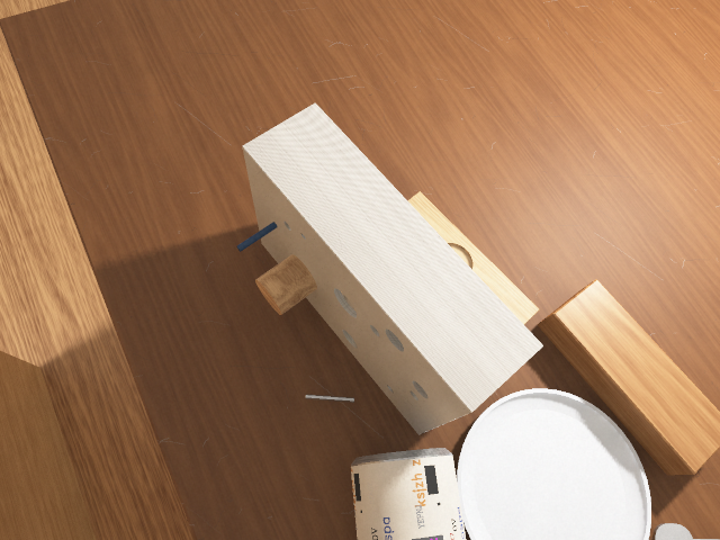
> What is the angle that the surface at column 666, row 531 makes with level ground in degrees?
1
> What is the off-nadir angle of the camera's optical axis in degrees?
23
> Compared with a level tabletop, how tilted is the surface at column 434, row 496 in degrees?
21
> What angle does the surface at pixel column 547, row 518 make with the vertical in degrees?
90
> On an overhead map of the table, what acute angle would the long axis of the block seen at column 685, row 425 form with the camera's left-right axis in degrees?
53
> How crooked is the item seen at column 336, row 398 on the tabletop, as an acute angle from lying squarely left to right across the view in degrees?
3
